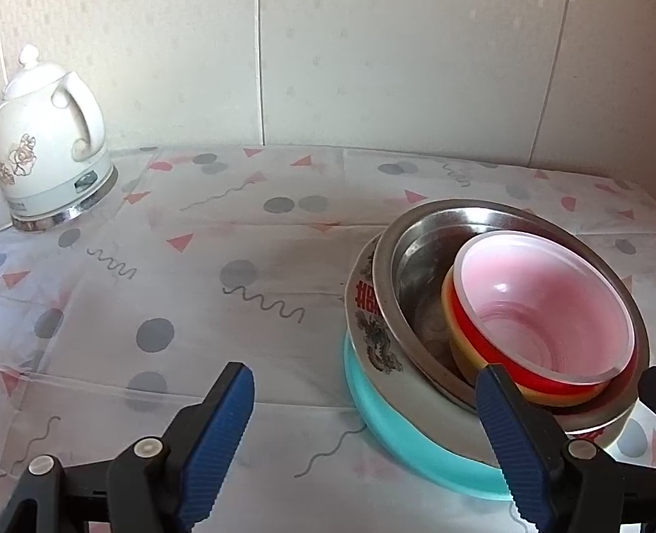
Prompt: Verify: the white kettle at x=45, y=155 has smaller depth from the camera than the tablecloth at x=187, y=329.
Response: no

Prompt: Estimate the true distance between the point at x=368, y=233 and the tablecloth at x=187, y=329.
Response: around 17.9 centimeters

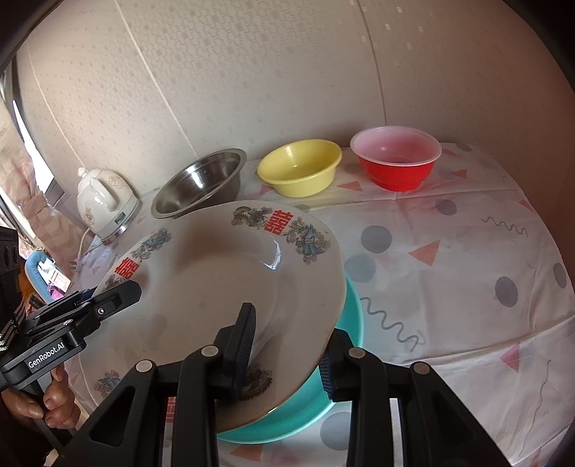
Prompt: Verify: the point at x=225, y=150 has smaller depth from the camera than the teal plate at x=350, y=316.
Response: no

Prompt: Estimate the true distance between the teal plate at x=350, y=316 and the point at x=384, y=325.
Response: around 2.8 centimeters

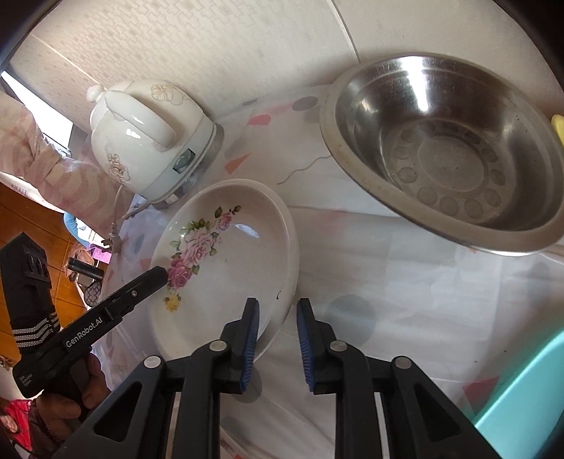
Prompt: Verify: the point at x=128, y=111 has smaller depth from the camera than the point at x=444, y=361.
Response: no

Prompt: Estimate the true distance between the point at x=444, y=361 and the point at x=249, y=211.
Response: around 16.9 centimeters

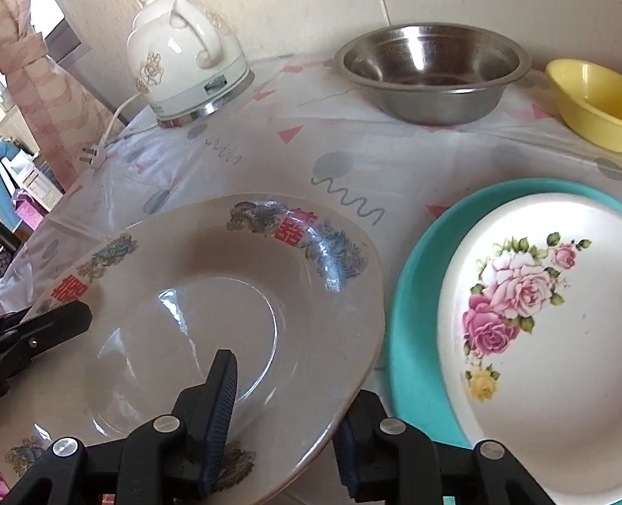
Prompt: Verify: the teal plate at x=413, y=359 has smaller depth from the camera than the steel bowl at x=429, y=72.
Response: yes

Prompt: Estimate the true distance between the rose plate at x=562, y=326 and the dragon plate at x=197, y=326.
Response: around 18.2 centimeters

